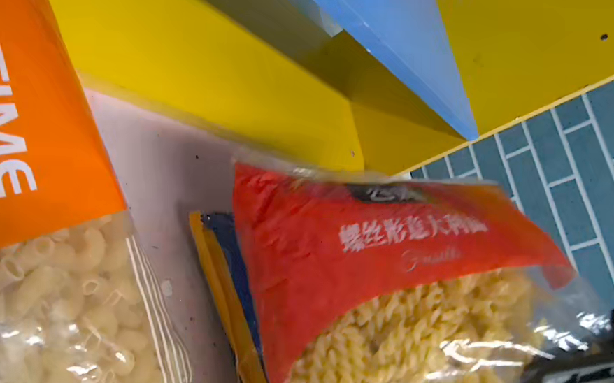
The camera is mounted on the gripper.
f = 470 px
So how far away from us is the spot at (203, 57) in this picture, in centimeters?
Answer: 37.9
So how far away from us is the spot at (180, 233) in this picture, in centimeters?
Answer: 30.8
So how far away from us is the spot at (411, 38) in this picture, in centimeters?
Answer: 39.9
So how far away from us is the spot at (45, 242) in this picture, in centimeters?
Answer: 18.5
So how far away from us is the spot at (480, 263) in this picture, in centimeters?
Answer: 20.8
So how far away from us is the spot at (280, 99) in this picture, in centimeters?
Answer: 46.4
